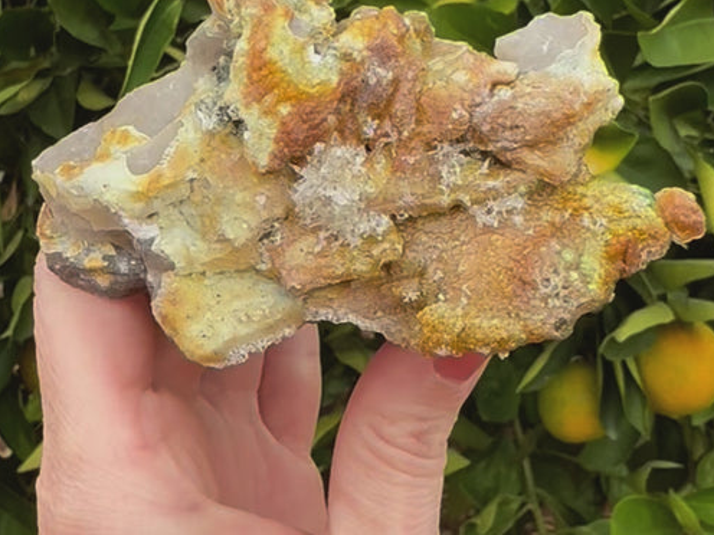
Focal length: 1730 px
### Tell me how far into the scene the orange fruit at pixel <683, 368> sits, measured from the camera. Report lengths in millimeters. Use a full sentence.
The picture puts the orange fruit at pixel <683, 368> at a depth of 1117 mm.

